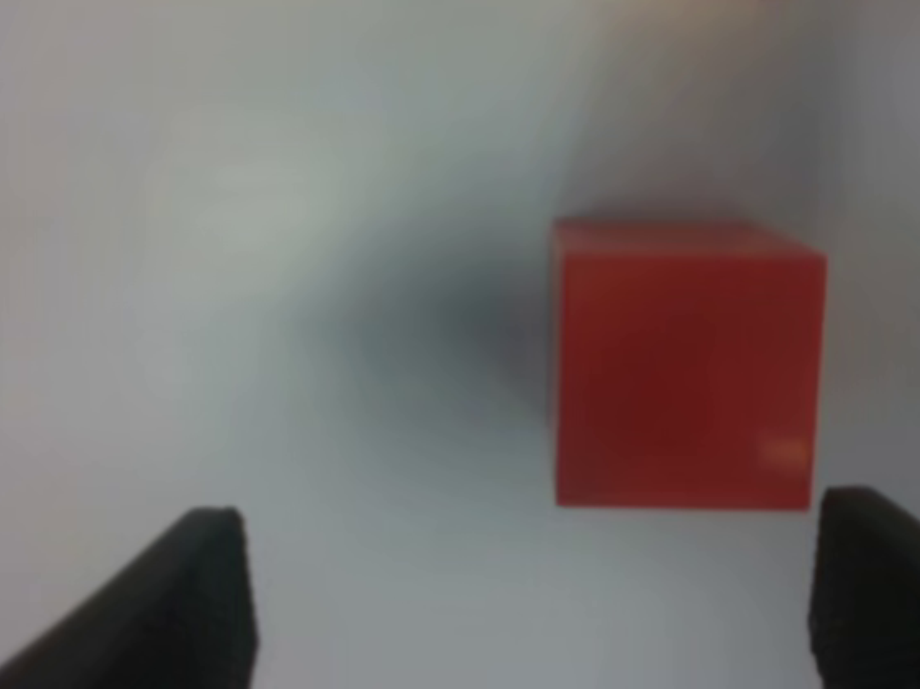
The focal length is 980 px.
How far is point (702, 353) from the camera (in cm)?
14.2
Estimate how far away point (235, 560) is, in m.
0.113
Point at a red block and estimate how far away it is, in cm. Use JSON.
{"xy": [687, 366], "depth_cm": 14.2}
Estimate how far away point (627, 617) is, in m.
0.188
